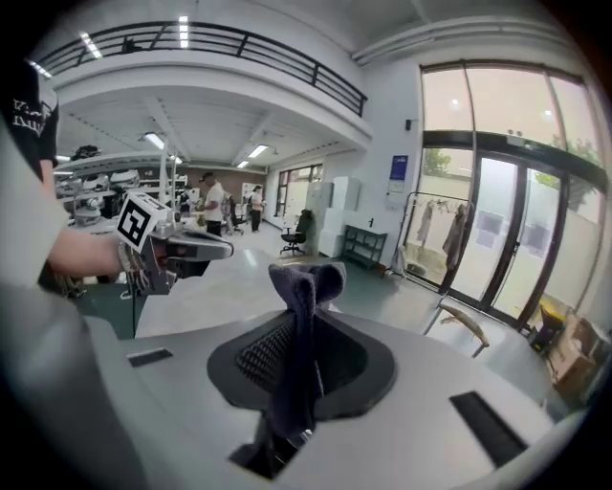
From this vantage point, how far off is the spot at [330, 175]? roughly 342 cm
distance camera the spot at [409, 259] roughly 230 cm
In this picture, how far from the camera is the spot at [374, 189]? roughly 251 cm
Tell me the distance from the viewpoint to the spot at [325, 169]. roughly 355 cm
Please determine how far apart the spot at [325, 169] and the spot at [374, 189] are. roughly 157 cm
